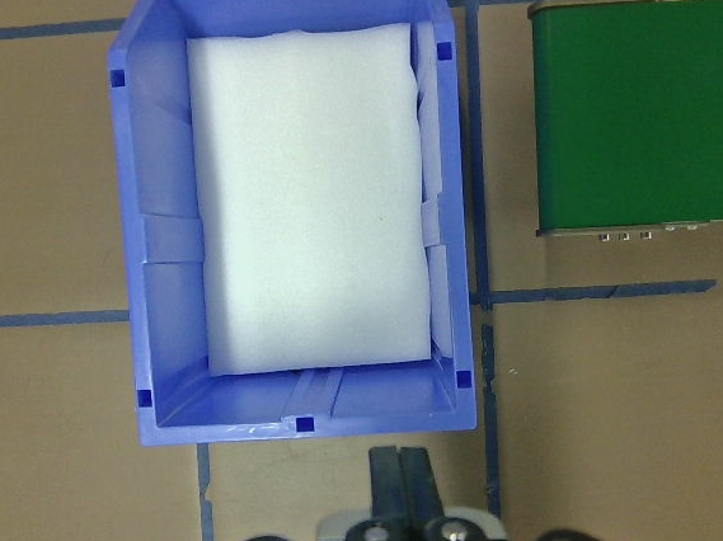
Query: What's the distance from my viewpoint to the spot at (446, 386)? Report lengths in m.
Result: About 0.378 m from the camera.
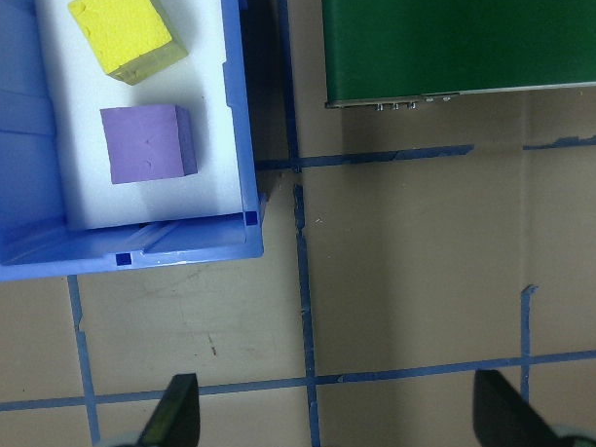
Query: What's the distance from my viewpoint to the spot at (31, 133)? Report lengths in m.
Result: About 0.377 m from the camera.
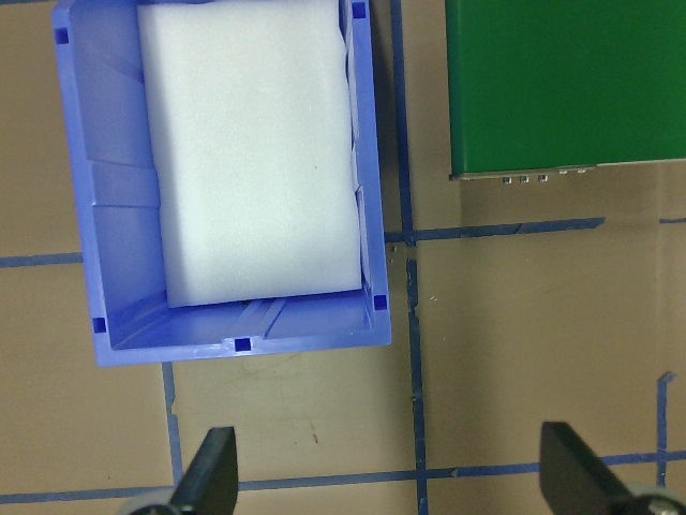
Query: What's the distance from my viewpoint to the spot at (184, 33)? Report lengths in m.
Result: About 0.417 m from the camera.
